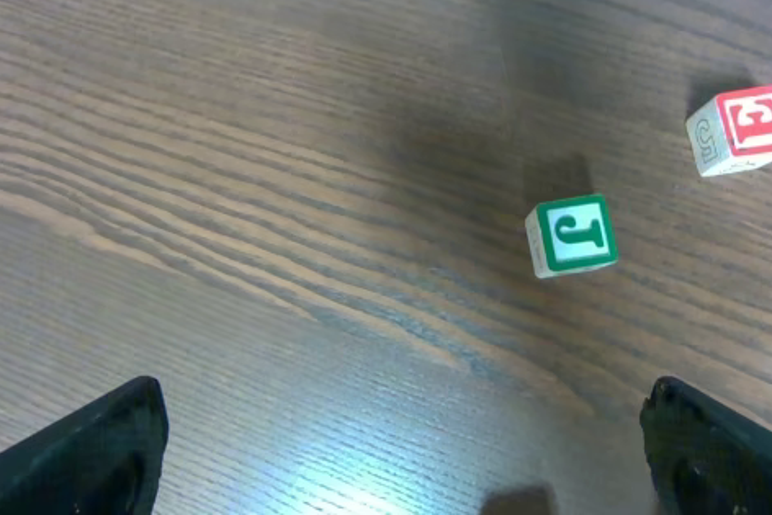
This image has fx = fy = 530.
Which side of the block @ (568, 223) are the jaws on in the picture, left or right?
left

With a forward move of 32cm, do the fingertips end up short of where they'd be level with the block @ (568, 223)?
no

